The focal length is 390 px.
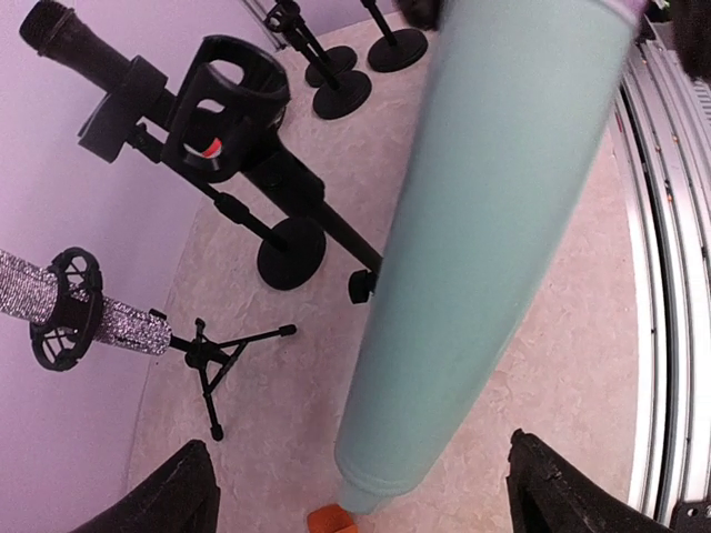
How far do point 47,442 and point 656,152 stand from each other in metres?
0.916

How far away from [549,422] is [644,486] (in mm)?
119

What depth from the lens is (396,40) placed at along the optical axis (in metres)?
0.620

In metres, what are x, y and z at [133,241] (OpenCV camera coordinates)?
(-0.377, -0.043, 0.591)

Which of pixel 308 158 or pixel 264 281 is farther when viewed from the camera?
pixel 308 158

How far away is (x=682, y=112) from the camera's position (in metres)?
0.351

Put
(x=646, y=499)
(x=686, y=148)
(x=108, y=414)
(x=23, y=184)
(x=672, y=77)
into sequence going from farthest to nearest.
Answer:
(x=108, y=414)
(x=23, y=184)
(x=672, y=77)
(x=686, y=148)
(x=646, y=499)

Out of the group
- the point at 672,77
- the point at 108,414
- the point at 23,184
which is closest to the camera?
the point at 672,77

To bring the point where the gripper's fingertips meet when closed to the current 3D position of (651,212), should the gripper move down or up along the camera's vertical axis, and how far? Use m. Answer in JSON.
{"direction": "up", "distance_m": 0.110}

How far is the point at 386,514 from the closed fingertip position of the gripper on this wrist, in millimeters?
325

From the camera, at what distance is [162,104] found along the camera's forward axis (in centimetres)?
31.9

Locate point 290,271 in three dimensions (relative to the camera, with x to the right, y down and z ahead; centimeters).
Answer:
(-8.8, 0.6, 52.2)

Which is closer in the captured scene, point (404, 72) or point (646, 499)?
point (646, 499)

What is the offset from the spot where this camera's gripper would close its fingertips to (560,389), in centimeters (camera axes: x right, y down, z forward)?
(19.1, 6.4, 23.0)

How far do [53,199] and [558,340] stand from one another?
68.1cm

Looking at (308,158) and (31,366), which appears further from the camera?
(308,158)

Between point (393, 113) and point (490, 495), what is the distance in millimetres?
528

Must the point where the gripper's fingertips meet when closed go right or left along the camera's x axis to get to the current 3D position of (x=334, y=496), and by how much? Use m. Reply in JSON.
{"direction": "left", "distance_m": 0.025}

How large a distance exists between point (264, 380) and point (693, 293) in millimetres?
508

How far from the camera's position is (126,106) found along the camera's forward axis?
29.3 centimetres

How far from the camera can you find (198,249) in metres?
0.666

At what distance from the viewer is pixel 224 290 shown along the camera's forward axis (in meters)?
0.587

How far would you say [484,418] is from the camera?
1.143ft

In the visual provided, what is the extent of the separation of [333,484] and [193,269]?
0.437 m

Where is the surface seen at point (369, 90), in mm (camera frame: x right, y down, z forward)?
(22, -300, 623)

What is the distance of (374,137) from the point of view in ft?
1.877

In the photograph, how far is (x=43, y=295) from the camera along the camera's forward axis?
0.701ft
